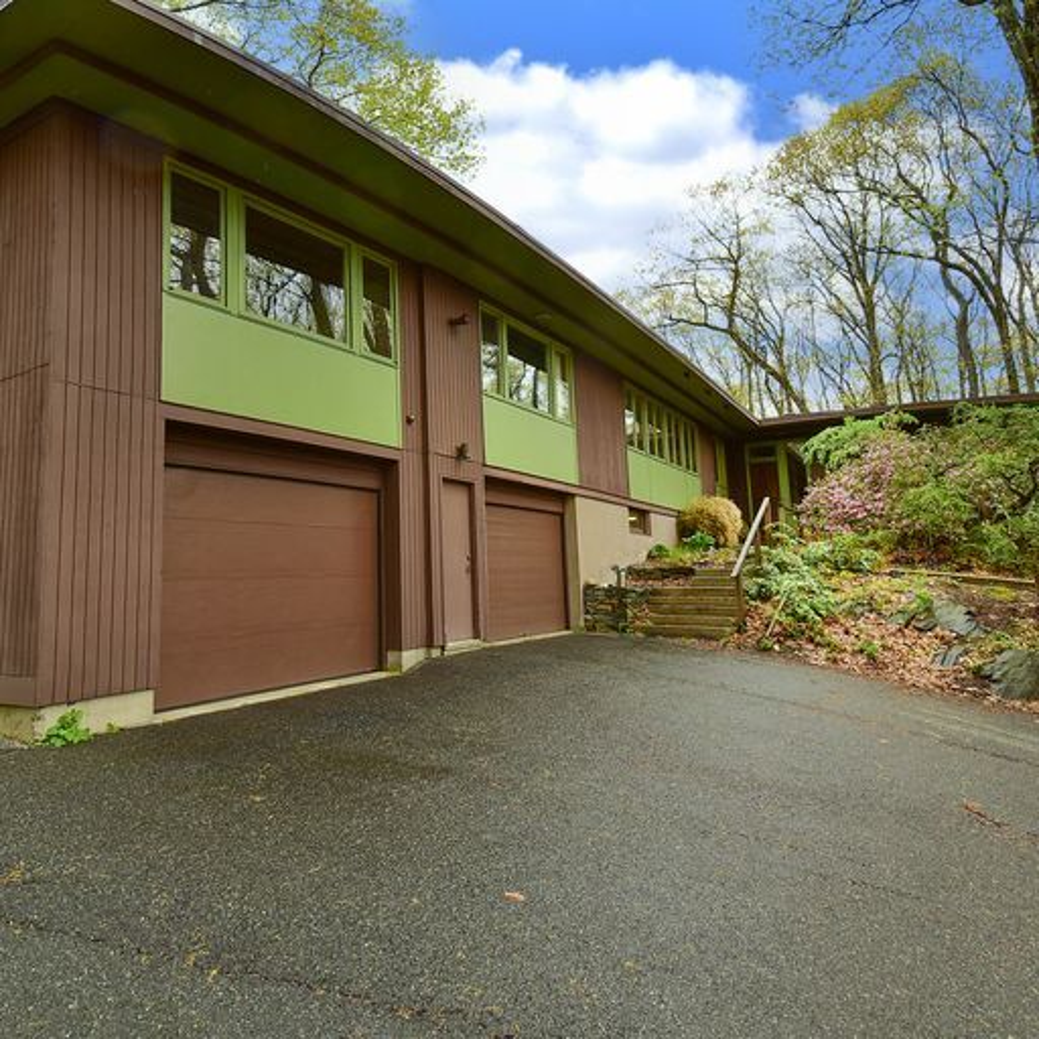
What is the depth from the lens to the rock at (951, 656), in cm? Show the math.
Edges: (935, 656), (962, 656)
Actual size parallel to the image plane ≈ 31.6 cm
Size in pixels = 962 − 935 = 27 px
Focal length ≈ 720 px
Depth = focal length × actual size ÷ size in pixels = 720 × 31.6 ÷ 27 = 842.7 cm
